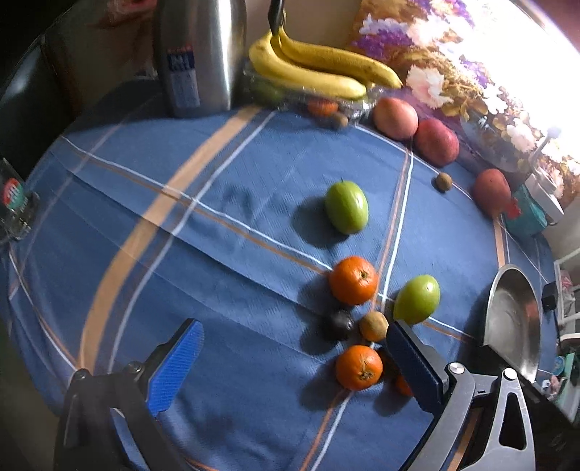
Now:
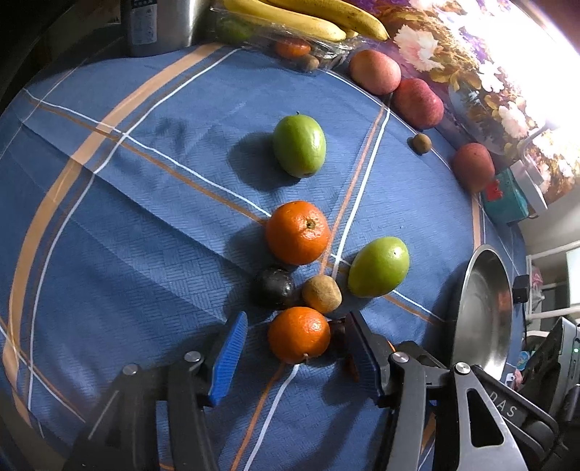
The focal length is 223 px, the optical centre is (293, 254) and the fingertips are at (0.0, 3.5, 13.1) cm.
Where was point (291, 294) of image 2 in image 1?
[353, 328]
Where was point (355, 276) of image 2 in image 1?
[398, 309]
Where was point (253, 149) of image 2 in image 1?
[309, 212]
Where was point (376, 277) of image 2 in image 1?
[414, 309]
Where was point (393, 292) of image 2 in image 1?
[429, 319]
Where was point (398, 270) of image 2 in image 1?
[431, 301]
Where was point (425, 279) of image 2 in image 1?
[455, 304]
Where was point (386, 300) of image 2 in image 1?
[424, 325]
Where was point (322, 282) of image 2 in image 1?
[374, 317]
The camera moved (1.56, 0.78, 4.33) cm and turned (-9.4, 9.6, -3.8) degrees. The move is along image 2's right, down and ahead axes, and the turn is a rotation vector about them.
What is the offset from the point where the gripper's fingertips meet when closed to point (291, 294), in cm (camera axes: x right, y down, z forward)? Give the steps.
Match in image 1: (353, 328)
Lens distortion: too large to triangulate
Estimated depth ≈ 12.9 cm
Right of the camera = (x - centre x) * depth / focal length = (291 - 293) * 12.9 / 223 = -0.1 cm
Down from the camera = (y - centre y) * depth / focal length = (294 - 254) * 12.9 / 223 = 2.3 cm
From the fingertips = (right, down, depth) - fingertips = (-0.1, 2.3, 12.9) - (0.0, 3.5, 13.1) = (-0.1, -1.2, -0.2) cm
Between the fingers? maybe
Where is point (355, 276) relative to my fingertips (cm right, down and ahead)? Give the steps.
Match in image 1: (398, 309)
Lens distortion: too large to triangulate
Estimated depth ≈ 14.6 cm
Right of the camera = (x - centre x) * depth / focal length = (355 - 293) * 14.6 / 223 = 4.1 cm
Down from the camera = (y - centre y) * depth / focal length = (276 - 254) * 14.6 / 223 = 1.4 cm
From the fingertips = (right, down, depth) - fingertips = (4.1, 1.4, 14.6) - (0.0, 3.5, 13.1) = (4.1, -2.1, 1.5) cm
Between the fingers? no
